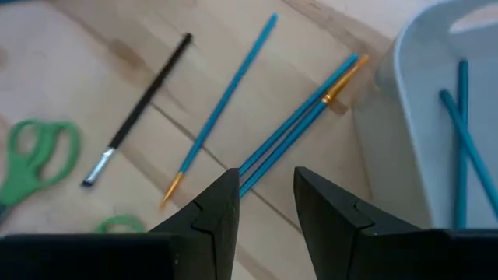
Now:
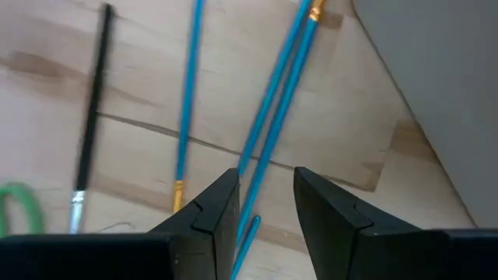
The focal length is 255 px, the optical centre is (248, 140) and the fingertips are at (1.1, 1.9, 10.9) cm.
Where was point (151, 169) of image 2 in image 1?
[165, 156]
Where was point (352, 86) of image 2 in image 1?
[331, 163]
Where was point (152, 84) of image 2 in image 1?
[194, 97]
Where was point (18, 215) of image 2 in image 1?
[62, 146]
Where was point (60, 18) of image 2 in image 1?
[155, 30]
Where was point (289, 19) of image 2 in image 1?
[308, 93]
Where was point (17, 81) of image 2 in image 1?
[109, 59]
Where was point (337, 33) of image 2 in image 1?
[338, 118]
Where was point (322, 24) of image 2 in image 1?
[330, 107]
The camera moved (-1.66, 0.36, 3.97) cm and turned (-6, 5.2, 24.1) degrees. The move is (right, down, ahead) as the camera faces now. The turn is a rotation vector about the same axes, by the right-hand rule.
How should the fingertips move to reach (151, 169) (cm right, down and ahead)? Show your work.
Match in image 1: (165, 156)
Lens distortion: small
Corrected for the turn = (165, 156) rotated by (6, -5.2, -24.1) degrees = (149, 168)
Parallax in x = 149 - 151 = -2 px, too small to triangulate
Estimated depth ≈ 14.5 cm
Right of the camera = (x - centre x) × depth / focal length = (151 - 248) × 14.5 / 255 = -5.5 cm
Down from the camera = (y - centre y) × depth / focal length = (169 - 140) × 14.5 / 255 = 1.6 cm
Offset = (right, down, depth) - fingertips = (-5.5, 1.6, 14.5) - (1.1, 1.9, 10.9) = (-6.6, -0.3, 3.6) cm
Would the fingertips close on that exact spot? no
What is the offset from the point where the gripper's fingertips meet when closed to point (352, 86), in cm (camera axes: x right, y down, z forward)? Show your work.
Match in image 1: (331, 163)
Lens distortion: small
Corrected for the turn = (331, 163) rotated by (6, -5.2, -24.1) degrees = (304, 106)
Parallax in x = 304 - 352 = -48 px
Pixels from centre = 304 - 248 = 56 px
Depth = (focal length × move right - pixels from centre × move ahead) / parallax = (255 × (-1.66) - 56 × 3.97) / (-48) = (-423.3 - 222.32) / (-48) = -645.62 / (-48) = 13.5 cm
Right of the camera = (x - centre x) × depth / focal length = (352 - 248) × 13.5 / 255 = 5.5 cm
Down from the camera = (y - centre y) × depth / focal length = (86 - 140) × 13.5 / 255 = -2.9 cm
Offset = (right, down, depth) - fingertips = (5.5, -2.9, 13.5) - (1.1, 1.9, 10.9) = (4.4, -4.8, 2.6) cm
Would the fingertips close on that exact spot? no
